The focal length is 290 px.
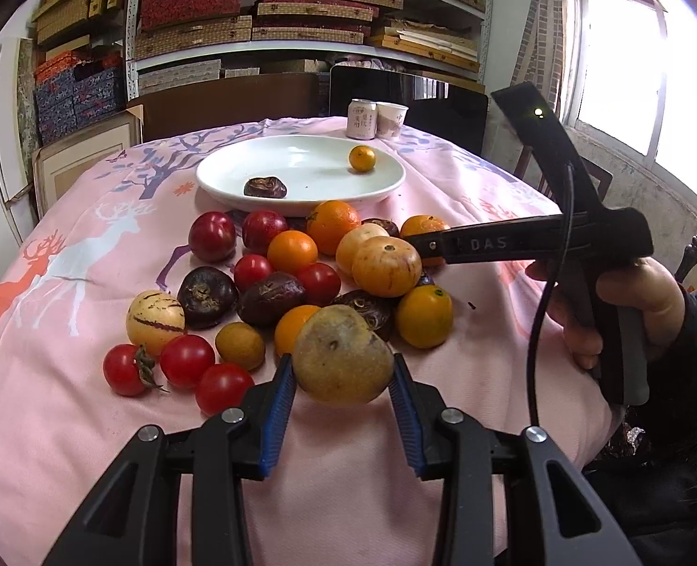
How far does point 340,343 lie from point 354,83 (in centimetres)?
135.1

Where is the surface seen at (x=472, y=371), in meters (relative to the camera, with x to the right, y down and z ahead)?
(0.073, 0.051, 0.152)

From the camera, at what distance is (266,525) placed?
0.082 meters

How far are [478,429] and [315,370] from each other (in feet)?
0.199

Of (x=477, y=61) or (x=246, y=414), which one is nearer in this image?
(x=246, y=414)

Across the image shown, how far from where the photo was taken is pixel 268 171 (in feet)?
1.178

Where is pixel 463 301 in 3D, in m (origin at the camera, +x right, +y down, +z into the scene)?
(0.083, 0.013, 0.195)

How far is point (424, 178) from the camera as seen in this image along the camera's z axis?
408 millimetres

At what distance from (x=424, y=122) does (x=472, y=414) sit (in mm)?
1523

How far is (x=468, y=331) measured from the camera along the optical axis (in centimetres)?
17.5

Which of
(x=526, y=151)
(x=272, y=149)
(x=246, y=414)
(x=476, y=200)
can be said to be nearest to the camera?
(x=246, y=414)

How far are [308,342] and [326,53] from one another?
155.9 cm

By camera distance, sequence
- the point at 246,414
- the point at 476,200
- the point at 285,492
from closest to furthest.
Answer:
the point at 246,414 < the point at 285,492 < the point at 476,200

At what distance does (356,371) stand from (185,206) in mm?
294

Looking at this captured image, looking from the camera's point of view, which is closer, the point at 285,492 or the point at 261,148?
the point at 285,492

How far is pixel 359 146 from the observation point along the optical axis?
1.180 feet

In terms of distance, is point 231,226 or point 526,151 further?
point 526,151

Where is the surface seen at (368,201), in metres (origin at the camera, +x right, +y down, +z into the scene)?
(0.019, -0.078, 0.266)

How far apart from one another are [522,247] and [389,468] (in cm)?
12.5

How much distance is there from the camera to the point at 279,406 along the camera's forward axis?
0.084m

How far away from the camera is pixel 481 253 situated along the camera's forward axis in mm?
146

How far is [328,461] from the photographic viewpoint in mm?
111

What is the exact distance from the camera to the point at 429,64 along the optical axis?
1196 mm
